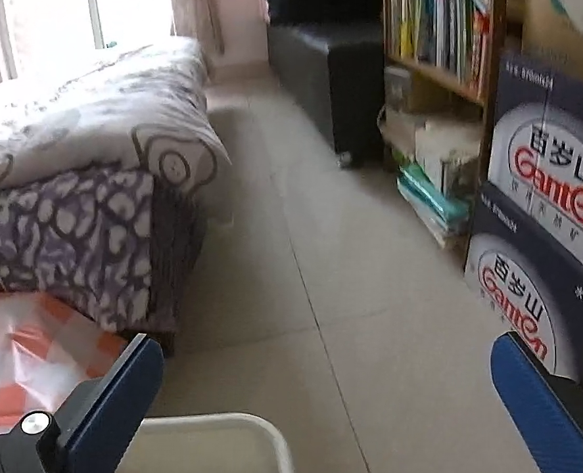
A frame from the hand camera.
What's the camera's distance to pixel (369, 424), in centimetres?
57.1 centimetres
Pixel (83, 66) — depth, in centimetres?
131.4 centimetres
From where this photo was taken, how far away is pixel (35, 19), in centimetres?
199.1 centimetres
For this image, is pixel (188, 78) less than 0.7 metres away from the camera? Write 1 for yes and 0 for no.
0
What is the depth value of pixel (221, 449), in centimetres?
33.4 centimetres
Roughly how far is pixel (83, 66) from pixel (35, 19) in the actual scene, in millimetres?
1363 millimetres
